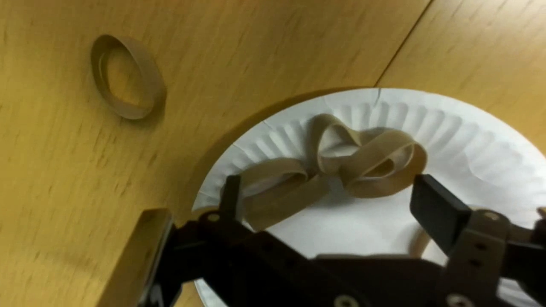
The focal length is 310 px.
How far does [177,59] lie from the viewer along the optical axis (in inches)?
7.03

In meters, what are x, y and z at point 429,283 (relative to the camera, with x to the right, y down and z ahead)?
(0.043, 0.035, 0.085)

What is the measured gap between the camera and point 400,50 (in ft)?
0.521

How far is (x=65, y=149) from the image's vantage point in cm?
21.5

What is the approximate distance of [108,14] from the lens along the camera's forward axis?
174mm

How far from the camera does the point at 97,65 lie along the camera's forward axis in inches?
7.28

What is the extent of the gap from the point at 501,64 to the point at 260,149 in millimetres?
130

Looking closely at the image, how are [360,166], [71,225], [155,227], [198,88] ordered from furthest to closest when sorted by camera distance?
[71,225]
[198,88]
[360,166]
[155,227]

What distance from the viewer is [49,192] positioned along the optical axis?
23.2 centimetres

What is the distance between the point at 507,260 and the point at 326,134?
9.5cm

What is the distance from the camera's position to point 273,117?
173 mm

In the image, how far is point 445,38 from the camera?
0.504ft

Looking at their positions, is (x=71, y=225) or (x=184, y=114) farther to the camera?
(x=71, y=225)

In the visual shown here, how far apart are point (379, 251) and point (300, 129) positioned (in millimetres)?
101

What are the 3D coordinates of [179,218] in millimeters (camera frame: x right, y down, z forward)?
(-67, 46, 224)

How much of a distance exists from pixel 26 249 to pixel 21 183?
0.065 m
